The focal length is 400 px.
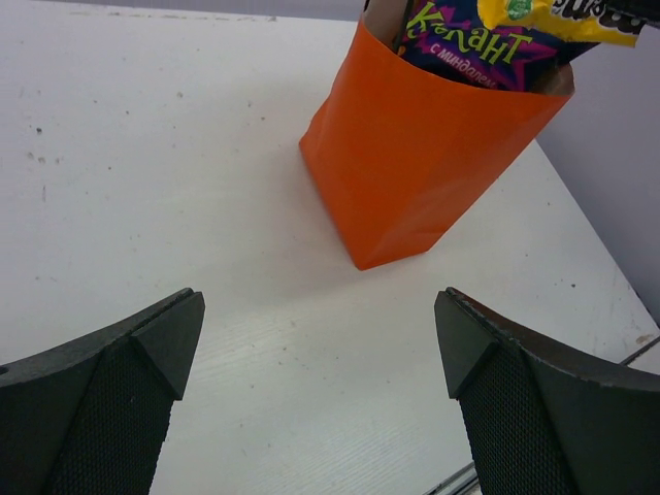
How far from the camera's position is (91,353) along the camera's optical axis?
0.09m

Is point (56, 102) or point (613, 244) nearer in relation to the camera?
point (56, 102)

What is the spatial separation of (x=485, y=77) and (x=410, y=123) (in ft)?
0.29

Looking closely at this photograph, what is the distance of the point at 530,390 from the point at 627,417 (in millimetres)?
28

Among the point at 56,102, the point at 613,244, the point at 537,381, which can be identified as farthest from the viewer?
the point at 613,244

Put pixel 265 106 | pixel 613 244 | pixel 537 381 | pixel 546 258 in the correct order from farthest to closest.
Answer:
pixel 613 244 → pixel 546 258 → pixel 265 106 → pixel 537 381

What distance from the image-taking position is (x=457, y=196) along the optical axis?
0.41 m

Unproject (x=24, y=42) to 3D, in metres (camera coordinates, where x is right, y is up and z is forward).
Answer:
(-0.367, 0.244, 0.467)

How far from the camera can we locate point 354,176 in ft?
1.37

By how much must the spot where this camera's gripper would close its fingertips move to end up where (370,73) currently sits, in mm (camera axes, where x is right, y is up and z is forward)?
(35, 166, 171)

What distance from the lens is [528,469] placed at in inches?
3.10

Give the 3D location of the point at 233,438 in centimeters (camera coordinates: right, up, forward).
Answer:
(-9.5, -17.4, 36.9)

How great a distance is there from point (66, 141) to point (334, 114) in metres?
0.29

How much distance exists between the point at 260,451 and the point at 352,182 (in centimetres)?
27.9

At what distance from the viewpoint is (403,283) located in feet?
1.69

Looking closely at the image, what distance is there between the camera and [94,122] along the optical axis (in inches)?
17.91

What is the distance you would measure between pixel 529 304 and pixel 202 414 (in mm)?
460

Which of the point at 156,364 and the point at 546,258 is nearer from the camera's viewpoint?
the point at 156,364

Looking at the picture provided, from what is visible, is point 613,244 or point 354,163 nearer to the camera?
point 354,163

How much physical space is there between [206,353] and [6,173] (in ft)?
0.89

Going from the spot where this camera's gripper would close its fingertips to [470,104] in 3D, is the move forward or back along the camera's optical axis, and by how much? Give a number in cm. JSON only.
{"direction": "forward", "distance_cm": 14.6}

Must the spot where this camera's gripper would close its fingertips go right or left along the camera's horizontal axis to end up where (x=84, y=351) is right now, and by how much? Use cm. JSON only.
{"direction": "left", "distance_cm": 4.9}

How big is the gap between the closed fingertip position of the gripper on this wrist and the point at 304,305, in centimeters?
30.7

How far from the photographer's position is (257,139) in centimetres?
52.8

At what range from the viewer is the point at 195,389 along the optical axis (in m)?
0.38

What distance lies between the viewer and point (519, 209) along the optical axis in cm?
66.2

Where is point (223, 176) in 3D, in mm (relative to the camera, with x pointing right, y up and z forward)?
(-137, 89, 484)
